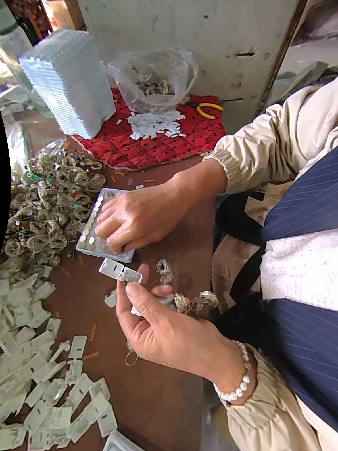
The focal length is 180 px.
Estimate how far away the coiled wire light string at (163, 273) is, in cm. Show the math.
Edges: (159, 259), (168, 284)
True size: about 4.3 cm
Size in the image = sqrt((168 - 159)^2 + (284 - 259)^2) = 27 px
Depth = focal length * true size / size in the image = 180 * 4.3 / 27 = 28.7 cm
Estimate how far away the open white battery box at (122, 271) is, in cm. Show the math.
Edges: (101, 264), (141, 282)
True size: about 5.7 cm
Size in the image = sqrt((141 - 101)^2 + (282 - 264)^2) = 44 px
Depth = focal length * true size / size in the image = 180 * 5.7 / 44 = 23.3 cm
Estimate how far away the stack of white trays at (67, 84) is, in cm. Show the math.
Edges: (36, 44), (97, 135)
True size: about 24.2 cm
Size in the image = sqrt((97 - 36)^2 + (135 - 44)^2) = 110 px
Depth = focal length * true size / size in the image = 180 * 24.2 / 110 = 39.6 cm
